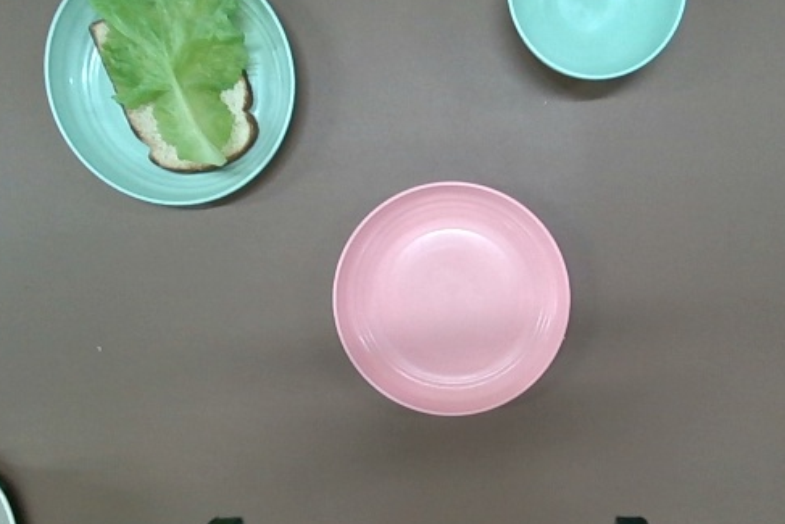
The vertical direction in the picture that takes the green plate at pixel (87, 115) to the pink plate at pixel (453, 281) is down.
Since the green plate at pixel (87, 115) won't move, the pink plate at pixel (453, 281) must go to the left in the image to meet it.
